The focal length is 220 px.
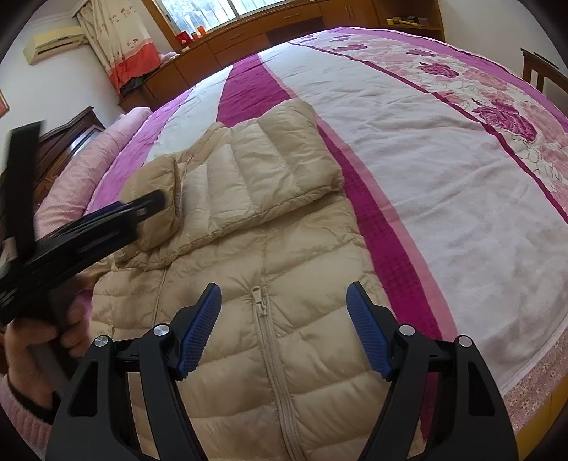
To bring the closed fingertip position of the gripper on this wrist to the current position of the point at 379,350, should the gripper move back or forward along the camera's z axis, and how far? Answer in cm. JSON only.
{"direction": "back", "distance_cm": 6.0}

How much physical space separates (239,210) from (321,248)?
9.1 centimetres

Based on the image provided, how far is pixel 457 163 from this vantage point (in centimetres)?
17.7

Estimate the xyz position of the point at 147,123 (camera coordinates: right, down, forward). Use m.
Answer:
(-0.875, -0.710, 1.104)

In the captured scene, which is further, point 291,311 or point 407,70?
point 407,70

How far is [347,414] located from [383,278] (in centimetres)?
10.4

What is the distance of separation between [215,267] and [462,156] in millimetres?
297

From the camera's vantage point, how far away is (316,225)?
187 mm

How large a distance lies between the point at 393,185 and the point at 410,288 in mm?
107

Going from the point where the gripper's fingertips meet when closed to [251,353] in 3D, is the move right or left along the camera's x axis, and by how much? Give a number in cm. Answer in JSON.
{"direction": "left", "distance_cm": 2.4}

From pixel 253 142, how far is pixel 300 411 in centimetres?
27.9

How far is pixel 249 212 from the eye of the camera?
0.688ft

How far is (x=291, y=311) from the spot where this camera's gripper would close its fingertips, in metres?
0.034

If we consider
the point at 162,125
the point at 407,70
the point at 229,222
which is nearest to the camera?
the point at 229,222

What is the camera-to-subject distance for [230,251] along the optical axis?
0.208m

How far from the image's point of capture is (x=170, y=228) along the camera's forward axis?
232 millimetres

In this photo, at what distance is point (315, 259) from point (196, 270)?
12.1 centimetres

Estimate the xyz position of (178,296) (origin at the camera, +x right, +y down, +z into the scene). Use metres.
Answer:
(-0.104, 0.064, 0.196)

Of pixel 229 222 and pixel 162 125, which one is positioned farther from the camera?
pixel 162 125

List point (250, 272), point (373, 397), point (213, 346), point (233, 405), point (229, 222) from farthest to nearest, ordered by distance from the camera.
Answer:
point (229, 222) → point (250, 272) → point (213, 346) → point (233, 405) → point (373, 397)

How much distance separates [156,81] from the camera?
5.092 ft

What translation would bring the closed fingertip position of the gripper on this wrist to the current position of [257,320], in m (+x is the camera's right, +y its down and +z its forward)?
(-0.020, 0.032, 0.033)

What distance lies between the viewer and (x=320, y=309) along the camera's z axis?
0.145 meters

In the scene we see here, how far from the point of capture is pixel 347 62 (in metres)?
0.422

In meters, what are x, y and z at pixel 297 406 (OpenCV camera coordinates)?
(0.011, 0.120, 0.116)

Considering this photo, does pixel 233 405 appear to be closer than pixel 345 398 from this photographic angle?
No

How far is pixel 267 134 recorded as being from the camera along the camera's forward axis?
0.829 feet
